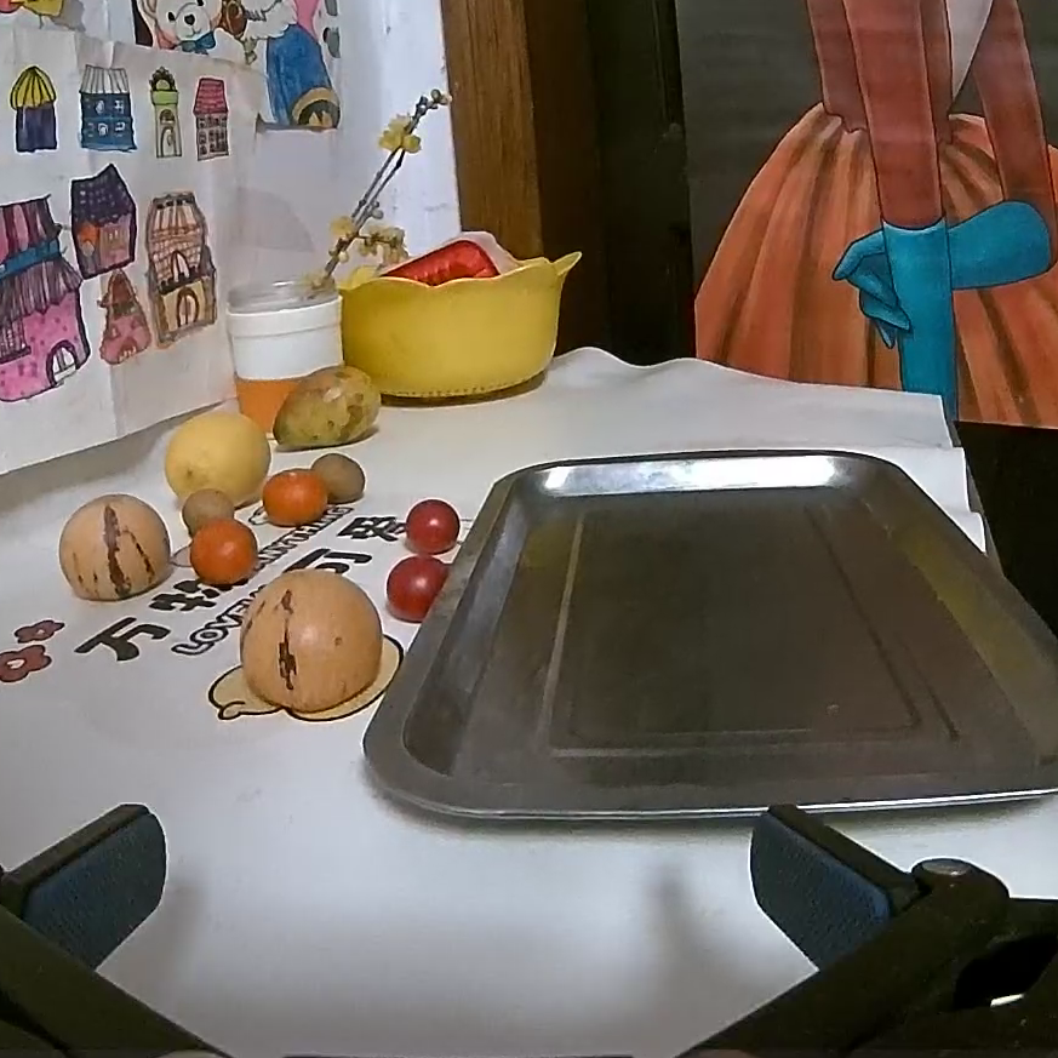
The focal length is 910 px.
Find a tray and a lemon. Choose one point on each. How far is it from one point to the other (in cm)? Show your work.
Tray: pixel (1042, 731), depth ≈ 21.3 cm
Lemon: pixel (218, 455), depth ≈ 46.1 cm
Offset across the image ≈ 30.9 cm
Depth offset = 46.1 - 21.3 = 24.8 cm
Total distance = √(offset across the image² + depth offset²) = √(30.9² + 24.8²) = 39.6 cm
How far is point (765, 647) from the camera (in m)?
0.294
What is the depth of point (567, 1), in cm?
79.0
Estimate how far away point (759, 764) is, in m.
0.233
